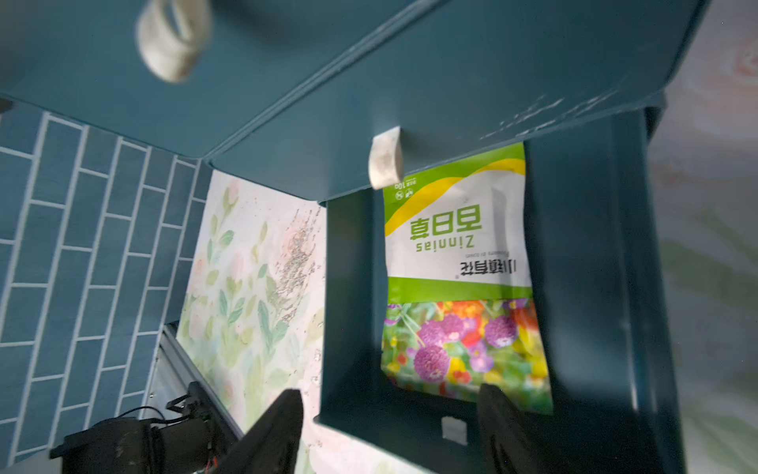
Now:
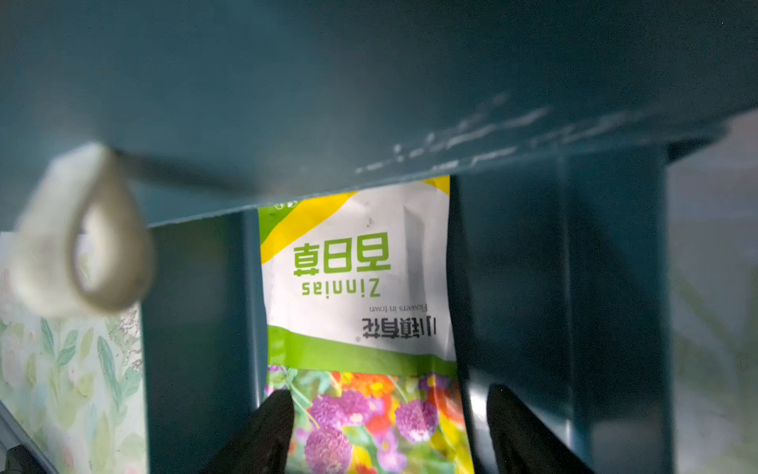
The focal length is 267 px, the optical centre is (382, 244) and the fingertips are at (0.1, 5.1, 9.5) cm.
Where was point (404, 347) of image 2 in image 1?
[491, 279]
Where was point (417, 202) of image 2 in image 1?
[501, 183]
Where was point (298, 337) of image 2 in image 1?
[412, 280]
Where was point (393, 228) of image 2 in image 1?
[483, 201]
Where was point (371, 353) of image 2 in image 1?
[466, 285]
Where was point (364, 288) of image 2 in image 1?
[462, 242]
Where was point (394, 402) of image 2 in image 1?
[483, 320]
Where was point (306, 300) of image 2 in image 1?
[419, 254]
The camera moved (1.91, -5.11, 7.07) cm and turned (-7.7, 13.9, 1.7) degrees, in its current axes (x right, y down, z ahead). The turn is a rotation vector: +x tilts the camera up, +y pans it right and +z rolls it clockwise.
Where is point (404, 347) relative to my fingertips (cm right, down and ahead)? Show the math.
In image 1: (491, 279)
Lens distortion: small
With the camera's turn undone = (491, 279) rotated by (7.7, -13.9, -1.7) degrees = (421, 240)
Parallax in y = 240 - 347 = -107 px
Pixels from centre = 240 - 244 = -4 px
Depth = (focal length * move down - pixels from centre * move ahead) / parallax = (267 * (-5.11) - (-4) * 7.07) / (-107) = (-1364.37 - (-28.28)) / (-107) = -1336.09 / (-107) = 12.5 cm
Right of the camera: about 1.0 cm
Down from the camera: about 4.4 cm
From the fingertips = (right, down, depth) - fingertips = (1.0, 4.4, 12.5) - (0.1, 5.1, 9.5) = (0.9, -0.7, 3.0) cm
Is that point where the fingertips would close? no
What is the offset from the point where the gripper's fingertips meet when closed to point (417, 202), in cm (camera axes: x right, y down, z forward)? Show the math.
In image 1: (501, 183)
Lens distortion: small
With the camera's turn undone = (501, 183) rotated by (7.7, -13.9, -1.7) degrees = (430, 147)
Parallax in y = 147 - 202 = -55 px
Pixels from centre = 147 - 244 = -97 px
Depth = (focal length * move down - pixels from centre * move ahead) / parallax = (267 * (-5.11) - (-97) * 7.07) / (-55) = (-1364.37 - (-685.79)) / (-55) = -678.58 / (-55) = 12.3 cm
Right of the camera = (x - centre x) * depth / focal length = (417 - 382) * 12.3 / 267 = 1.6 cm
Down from the camera = (y - centre y) * depth / focal length = (202 - 244) * 12.3 / 267 = -1.9 cm
From the fingertips = (right, down, depth) - fingertips = (1.6, -1.9, 12.3) - (0.1, 5.1, 9.5) = (1.5, -7.0, 2.8) cm
Is that point where the fingertips would close? no
